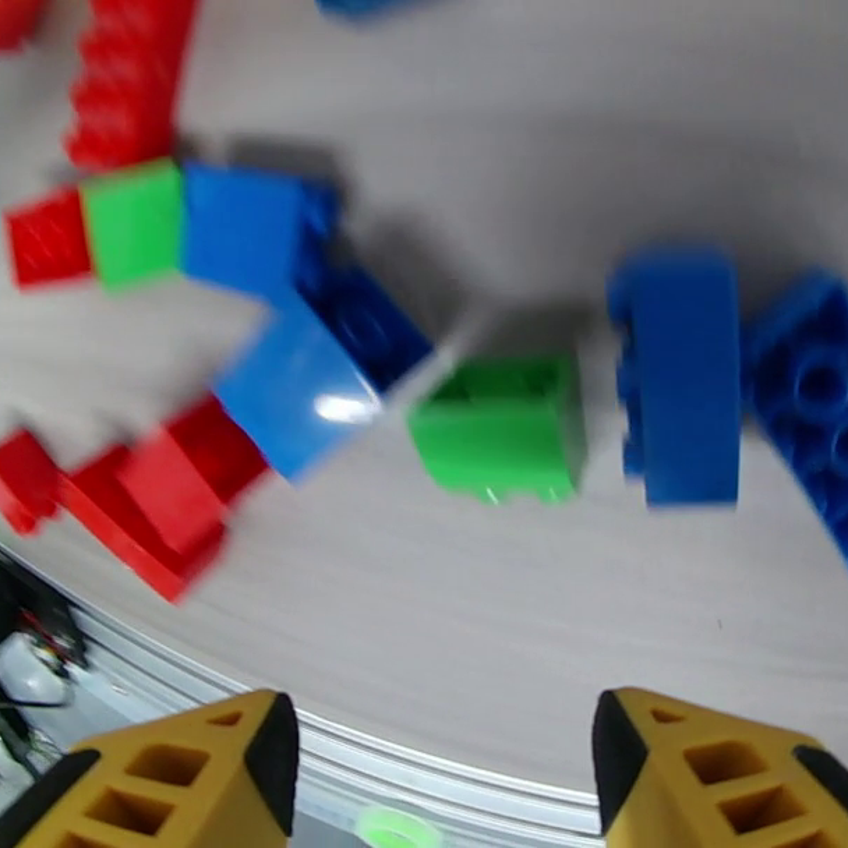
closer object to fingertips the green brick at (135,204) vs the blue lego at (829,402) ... blue lego
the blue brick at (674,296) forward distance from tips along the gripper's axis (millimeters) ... 34
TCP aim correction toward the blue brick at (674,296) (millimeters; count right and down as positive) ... 35, -63
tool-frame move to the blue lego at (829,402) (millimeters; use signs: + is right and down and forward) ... 72, -45, 32
